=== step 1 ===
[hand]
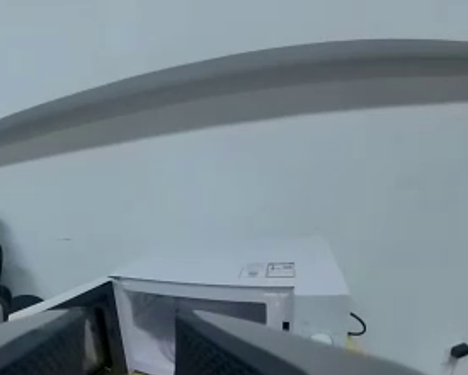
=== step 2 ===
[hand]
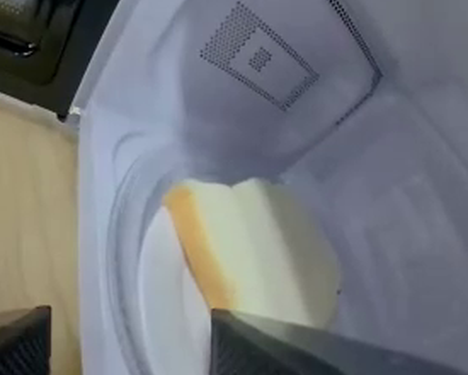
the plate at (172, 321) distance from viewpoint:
4.2 inches
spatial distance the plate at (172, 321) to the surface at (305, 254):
4.0 inches
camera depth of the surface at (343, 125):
12.9 inches
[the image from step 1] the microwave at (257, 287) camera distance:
16.7 inches
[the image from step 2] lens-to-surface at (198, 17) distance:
7.4 inches
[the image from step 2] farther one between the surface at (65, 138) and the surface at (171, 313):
the surface at (65, 138)
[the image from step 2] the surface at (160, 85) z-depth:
8.1 inches
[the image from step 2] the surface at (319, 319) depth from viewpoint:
6.0 inches
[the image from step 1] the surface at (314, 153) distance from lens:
34.3 inches
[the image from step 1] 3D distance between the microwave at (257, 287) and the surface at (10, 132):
44.9 inches
